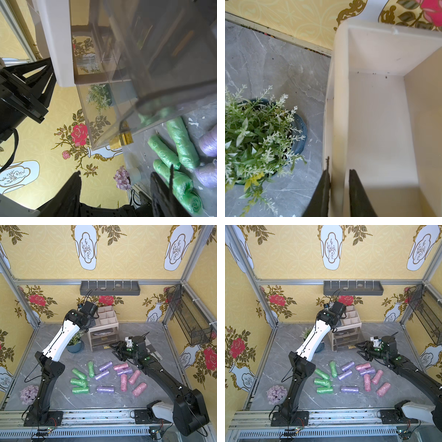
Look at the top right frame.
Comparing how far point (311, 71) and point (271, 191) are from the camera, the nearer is point (271, 191).
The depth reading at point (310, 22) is 355 millimetres.
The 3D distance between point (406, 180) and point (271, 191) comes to 308 millimetres.
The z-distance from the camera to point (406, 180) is 149 millimetres.
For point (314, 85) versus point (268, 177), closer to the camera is point (268, 177).
